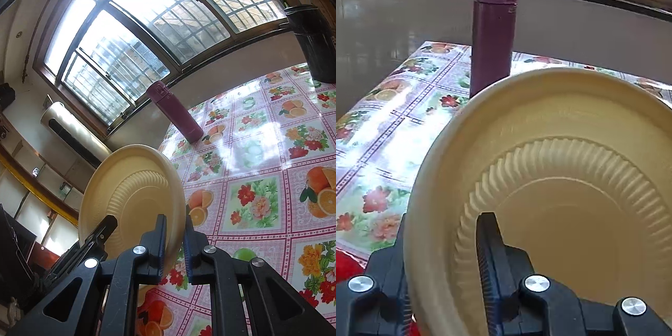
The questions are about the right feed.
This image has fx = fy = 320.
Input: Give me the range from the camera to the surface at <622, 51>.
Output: The depth is 1.224 meters.
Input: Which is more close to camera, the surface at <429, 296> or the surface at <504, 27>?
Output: The closer one is the surface at <429, 296>.
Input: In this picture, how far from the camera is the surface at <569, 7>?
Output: The depth is 1.156 meters.
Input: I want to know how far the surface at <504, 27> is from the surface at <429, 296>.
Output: ~0.412 meters
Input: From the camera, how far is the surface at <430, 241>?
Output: Close to 0.089 meters.
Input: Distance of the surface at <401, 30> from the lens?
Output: 1.311 meters, roughly.
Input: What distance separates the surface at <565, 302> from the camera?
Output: 0.075 meters or so.
